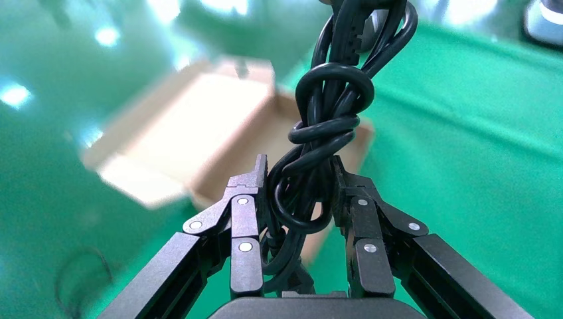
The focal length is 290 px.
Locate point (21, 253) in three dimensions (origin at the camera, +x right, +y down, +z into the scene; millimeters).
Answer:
(-353, 123, 388)

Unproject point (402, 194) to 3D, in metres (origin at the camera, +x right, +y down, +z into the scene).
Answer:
(0.178, 0.046, 0.426)

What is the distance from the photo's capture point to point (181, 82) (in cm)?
53.2

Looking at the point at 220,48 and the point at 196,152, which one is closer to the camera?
the point at 196,152

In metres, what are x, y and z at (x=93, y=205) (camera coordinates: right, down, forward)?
(-0.278, 0.063, 0.423)

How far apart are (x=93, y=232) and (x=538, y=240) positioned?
24.35 inches

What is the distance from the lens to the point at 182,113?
49.4 cm

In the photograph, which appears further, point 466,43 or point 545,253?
point 466,43

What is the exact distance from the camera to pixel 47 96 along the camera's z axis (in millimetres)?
540

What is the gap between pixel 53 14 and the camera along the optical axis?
68.9 centimetres

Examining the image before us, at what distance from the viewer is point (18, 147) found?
478 mm

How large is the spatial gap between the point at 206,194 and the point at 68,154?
0.848 feet

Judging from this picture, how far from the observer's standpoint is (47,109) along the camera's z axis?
522mm

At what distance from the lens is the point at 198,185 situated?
39.3 centimetres

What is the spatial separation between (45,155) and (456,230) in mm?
643

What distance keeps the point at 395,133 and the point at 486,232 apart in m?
0.197

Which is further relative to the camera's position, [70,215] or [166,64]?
[166,64]

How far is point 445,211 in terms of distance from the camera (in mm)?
412

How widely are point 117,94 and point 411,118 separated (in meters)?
0.545

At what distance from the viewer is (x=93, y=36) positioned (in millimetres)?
638

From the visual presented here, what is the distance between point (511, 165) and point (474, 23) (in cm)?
40.0
